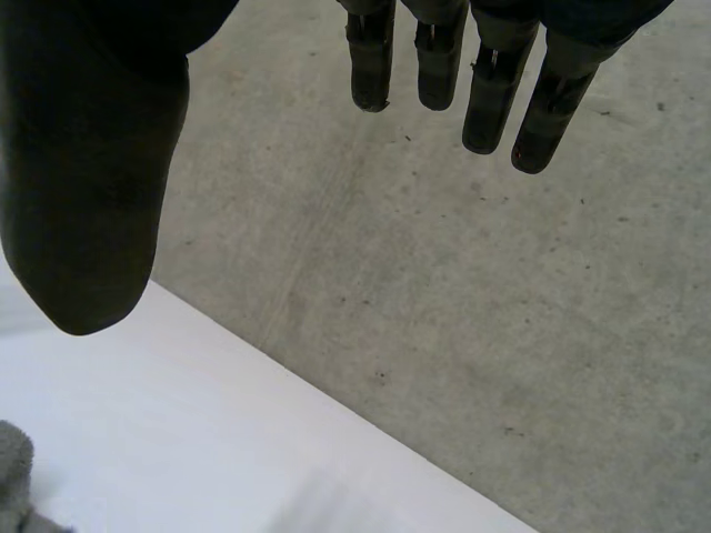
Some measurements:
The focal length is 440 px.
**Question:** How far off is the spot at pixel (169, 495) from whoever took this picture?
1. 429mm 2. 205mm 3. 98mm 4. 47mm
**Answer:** 1

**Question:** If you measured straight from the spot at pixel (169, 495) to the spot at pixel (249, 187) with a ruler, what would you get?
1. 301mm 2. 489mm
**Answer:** 2

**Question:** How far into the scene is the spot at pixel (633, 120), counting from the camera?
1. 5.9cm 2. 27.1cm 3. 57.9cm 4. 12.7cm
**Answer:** 3

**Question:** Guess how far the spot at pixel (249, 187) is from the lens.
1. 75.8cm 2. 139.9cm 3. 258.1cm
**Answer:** 1

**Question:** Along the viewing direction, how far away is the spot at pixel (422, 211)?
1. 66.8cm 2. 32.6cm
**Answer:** 1

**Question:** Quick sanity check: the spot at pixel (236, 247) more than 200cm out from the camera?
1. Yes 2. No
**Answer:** 2

